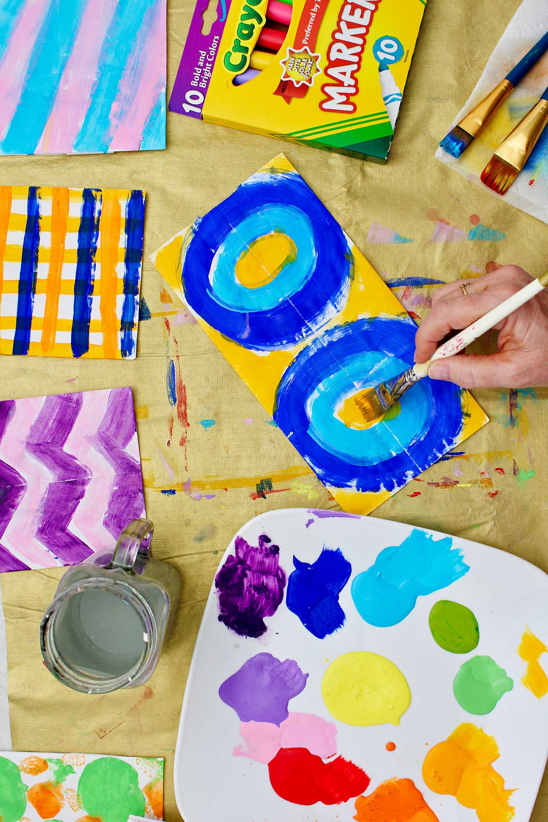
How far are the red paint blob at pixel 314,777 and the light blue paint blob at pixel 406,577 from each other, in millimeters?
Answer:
154 millimeters.
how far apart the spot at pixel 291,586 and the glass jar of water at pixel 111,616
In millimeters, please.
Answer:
125 millimeters.
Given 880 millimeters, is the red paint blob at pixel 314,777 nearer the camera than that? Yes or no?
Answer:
Yes.
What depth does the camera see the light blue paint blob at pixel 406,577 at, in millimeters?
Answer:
452 millimeters.
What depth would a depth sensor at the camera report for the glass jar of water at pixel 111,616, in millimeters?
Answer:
432 millimeters.
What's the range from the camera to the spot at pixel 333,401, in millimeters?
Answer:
475 millimeters.
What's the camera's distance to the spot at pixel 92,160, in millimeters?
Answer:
489 millimeters.
